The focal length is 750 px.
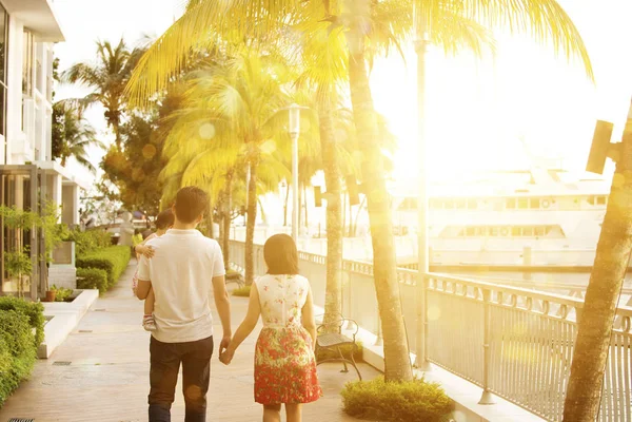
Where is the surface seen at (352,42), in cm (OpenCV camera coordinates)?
(35, -164, 729)

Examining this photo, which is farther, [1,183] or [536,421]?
[1,183]

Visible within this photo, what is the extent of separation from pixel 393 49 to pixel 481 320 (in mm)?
4568

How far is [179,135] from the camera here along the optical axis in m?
25.9

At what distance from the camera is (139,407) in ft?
24.8

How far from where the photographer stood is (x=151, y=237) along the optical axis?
536cm

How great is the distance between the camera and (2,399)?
7070 mm

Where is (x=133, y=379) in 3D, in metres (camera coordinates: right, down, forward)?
(-2.21, 2.04, 9.07)

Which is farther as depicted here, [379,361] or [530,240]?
[530,240]

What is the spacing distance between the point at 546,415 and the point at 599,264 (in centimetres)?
195

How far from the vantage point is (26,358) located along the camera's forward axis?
8375mm

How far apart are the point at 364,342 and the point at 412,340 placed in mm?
1553

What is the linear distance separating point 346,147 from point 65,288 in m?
29.5

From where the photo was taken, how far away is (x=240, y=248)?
3164 centimetres

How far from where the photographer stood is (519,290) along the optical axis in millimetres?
6504

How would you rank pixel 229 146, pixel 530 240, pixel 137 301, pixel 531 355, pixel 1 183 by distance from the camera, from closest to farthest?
pixel 531 355, pixel 1 183, pixel 137 301, pixel 229 146, pixel 530 240

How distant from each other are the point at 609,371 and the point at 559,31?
135 inches

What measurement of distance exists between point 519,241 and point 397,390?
4852 cm

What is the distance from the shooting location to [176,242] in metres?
4.65

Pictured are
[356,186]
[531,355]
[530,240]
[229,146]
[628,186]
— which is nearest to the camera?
[628,186]

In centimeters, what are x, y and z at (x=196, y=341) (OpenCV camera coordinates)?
(-75, 81, 469)

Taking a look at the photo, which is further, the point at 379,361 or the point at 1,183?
the point at 1,183

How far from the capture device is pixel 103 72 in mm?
49500
